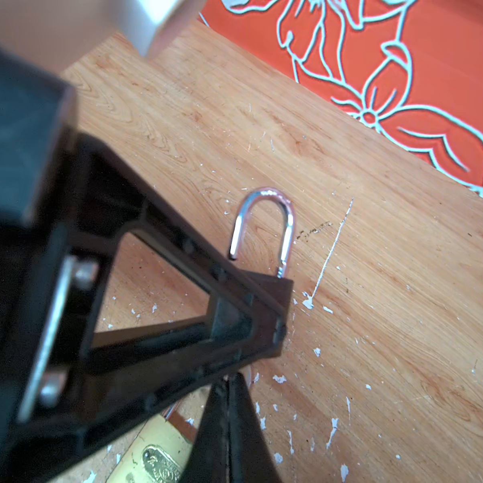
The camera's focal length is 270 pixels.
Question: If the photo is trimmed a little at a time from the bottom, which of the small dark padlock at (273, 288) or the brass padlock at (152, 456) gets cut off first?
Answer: the brass padlock

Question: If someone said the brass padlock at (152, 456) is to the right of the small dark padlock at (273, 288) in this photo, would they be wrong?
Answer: yes

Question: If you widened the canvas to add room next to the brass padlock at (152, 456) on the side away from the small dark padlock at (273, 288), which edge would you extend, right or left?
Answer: left

